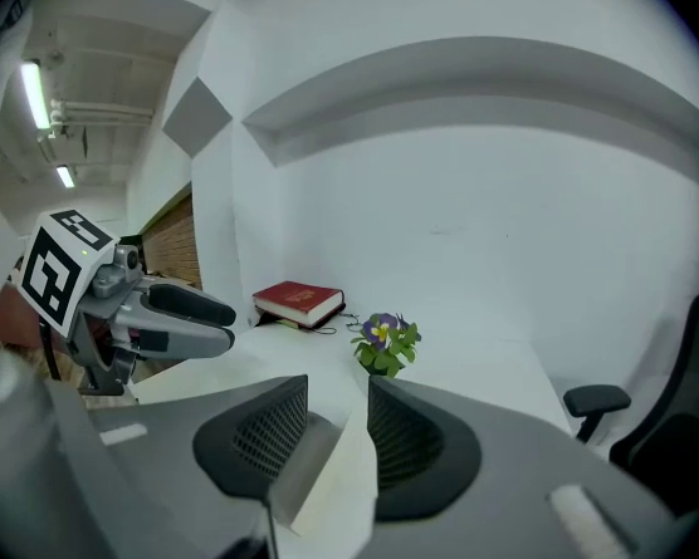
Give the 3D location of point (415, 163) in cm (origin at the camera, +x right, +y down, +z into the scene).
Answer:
(17.0, -29.4, 43.4)

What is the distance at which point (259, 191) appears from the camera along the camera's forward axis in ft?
1.934

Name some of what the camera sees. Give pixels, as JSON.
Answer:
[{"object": "grey glasses case", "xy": [301, 471]}]

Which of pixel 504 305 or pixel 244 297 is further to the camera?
pixel 244 297

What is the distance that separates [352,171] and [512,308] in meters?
0.567

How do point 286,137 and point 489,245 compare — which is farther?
point 286,137

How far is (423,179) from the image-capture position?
1.431 ft

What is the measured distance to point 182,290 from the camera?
16.0 cm

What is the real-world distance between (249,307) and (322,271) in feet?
0.918

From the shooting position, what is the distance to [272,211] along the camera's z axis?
648mm

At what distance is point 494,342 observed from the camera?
42.2cm

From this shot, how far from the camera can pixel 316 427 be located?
0.229 meters

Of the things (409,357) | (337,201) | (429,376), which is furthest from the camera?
(337,201)

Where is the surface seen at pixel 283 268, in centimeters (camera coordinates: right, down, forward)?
(-25.8, -4.5, 71.8)

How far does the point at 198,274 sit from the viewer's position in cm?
113.6

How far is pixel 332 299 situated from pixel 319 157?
450 mm

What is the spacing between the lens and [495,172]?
35.5 centimetres

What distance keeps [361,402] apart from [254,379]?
214 millimetres
